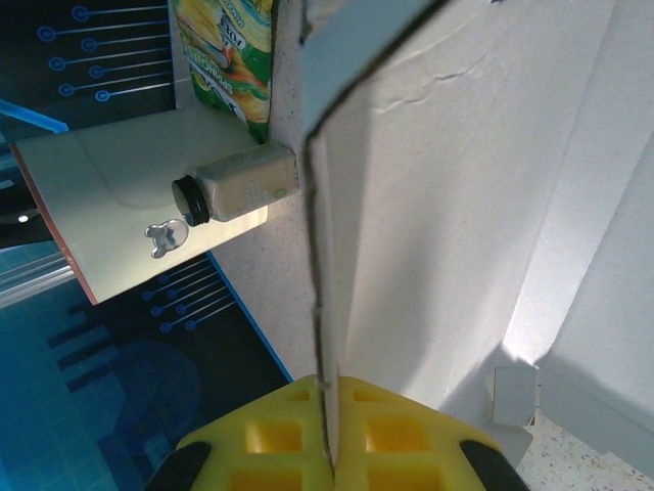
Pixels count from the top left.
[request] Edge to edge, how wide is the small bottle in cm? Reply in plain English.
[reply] Edge to edge, the small bottle spans 5.0 cm.
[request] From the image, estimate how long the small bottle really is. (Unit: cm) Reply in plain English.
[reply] End to end, the small bottle spans about 11.0 cm.
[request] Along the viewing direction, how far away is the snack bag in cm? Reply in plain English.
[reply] From the viewpoint of this photo, the snack bag is 30.5 cm away.
